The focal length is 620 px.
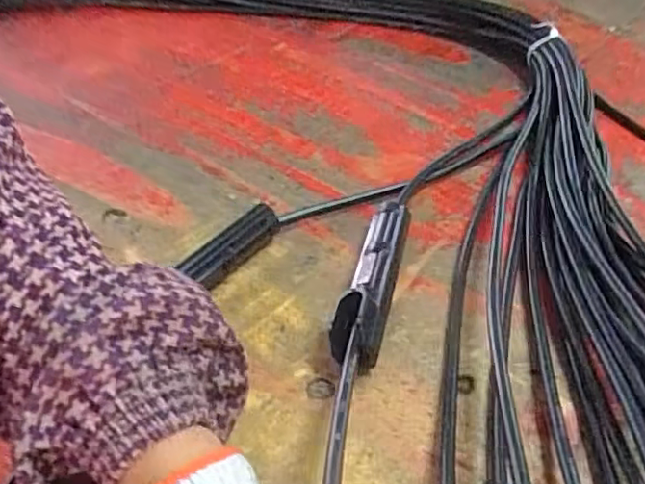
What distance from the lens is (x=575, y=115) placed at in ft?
2.013

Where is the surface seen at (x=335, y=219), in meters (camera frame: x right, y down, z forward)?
(0.012, -0.017, 0.522)

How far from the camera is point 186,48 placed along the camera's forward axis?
0.748 meters

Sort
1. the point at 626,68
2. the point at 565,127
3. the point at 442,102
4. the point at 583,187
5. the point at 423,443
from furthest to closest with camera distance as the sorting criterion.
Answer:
1. the point at 626,68
2. the point at 442,102
3. the point at 565,127
4. the point at 583,187
5. the point at 423,443

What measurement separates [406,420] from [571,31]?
63.0 centimetres

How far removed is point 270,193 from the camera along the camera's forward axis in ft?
1.814

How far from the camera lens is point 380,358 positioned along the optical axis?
41.7 cm

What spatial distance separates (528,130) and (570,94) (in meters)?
0.077

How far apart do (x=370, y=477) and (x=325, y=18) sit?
61.6 centimetres

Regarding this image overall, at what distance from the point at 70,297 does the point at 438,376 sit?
0.240 meters

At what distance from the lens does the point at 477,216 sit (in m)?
0.529

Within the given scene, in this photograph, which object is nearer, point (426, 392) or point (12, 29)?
point (426, 392)

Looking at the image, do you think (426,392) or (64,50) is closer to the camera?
(426,392)

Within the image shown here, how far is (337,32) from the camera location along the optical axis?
2.610 feet

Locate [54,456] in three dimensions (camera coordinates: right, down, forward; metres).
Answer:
(-0.110, 0.089, 0.256)

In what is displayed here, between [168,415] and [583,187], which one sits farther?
[583,187]

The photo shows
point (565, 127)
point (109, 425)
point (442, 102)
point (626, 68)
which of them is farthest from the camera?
point (626, 68)

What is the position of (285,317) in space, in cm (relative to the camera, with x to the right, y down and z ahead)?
(-2.6, 5.5, 44.8)

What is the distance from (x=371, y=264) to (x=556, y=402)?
161 millimetres

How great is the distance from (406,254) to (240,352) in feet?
0.735

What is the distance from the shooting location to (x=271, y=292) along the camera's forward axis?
46.4 cm

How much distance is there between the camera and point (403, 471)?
13.98 inches

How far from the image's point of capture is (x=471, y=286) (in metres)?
0.469
